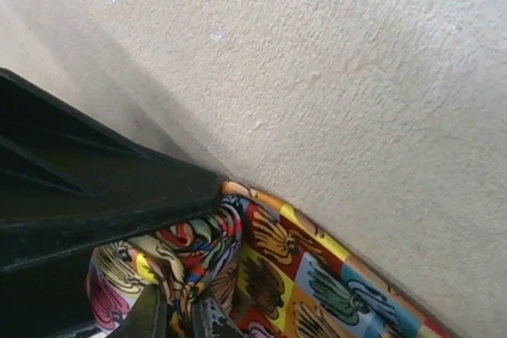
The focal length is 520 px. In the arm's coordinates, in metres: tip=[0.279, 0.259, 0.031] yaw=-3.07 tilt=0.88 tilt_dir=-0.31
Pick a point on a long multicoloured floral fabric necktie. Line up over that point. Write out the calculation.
Long multicoloured floral fabric necktie: at (310, 302)
Where the gripper would land: (232, 260)
Gap right in the image ≈ 0.028 m
Gap up in the image ≈ 0.001 m
Image right, in the arm's axes = (cos(yaw), sin(yaw)) = (cos(-3.07), sin(-3.07)) = (-0.997, -0.072)
Image up, in the arm's axes = (-sin(yaw), cos(yaw)) = (0.072, -0.997)
Move = gap right * image right + gap up * image up = 0.028 * (-0.997, -0.072) + 0.001 * (0.072, -0.997) = (-0.028, -0.003) m
Goal = tip + move = (0.279, 0.259) + (-0.028, -0.003) = (0.251, 0.256) m
Length of the move = sqrt((-0.028)^2 + (-0.003)^2) = 0.028 m
Lined up to begin with (within 0.02 m)? 0.028 >= 0.02, so no
